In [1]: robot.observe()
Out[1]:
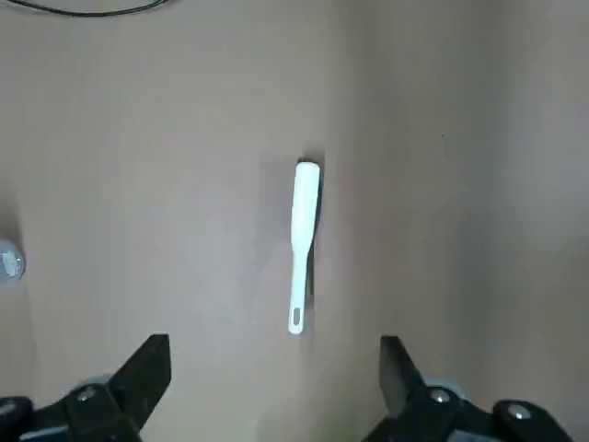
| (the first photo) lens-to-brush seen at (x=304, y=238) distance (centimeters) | 58.1 |
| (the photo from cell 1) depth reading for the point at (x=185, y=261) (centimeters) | 63.8 |
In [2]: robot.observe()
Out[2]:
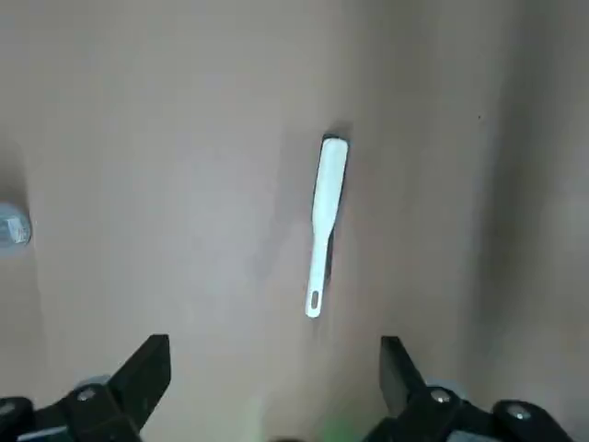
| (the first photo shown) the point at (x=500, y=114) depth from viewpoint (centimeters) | 60.7 |
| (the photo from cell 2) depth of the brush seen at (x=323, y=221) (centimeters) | 55.2 |
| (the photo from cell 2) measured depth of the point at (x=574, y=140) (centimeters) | 57.8 |
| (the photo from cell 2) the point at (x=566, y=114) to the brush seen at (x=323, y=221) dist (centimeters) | 42.9 |
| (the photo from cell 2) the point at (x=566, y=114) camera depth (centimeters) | 56.9 |
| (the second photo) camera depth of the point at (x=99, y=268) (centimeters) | 62.3 |
